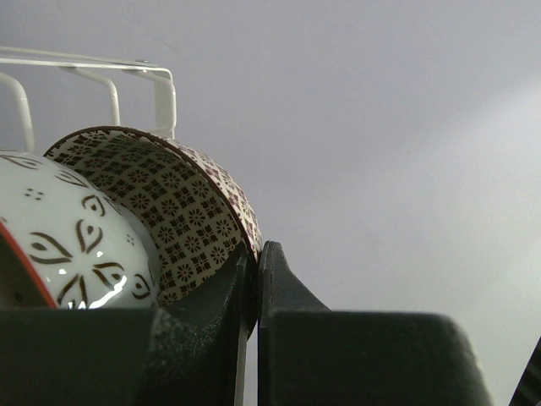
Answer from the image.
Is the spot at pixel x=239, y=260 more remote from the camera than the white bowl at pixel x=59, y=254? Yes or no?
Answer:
Yes.
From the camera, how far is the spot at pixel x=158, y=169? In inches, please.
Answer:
That's 6 in.
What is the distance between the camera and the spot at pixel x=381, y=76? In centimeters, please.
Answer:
Somewhere near 46 cm.
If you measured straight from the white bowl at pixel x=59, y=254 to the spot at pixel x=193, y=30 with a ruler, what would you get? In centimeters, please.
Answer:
I'd say 38 cm.
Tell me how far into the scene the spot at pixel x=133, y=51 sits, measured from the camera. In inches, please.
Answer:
Roughly 15 in from the viewpoint.
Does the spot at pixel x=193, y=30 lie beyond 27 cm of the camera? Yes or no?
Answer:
Yes.
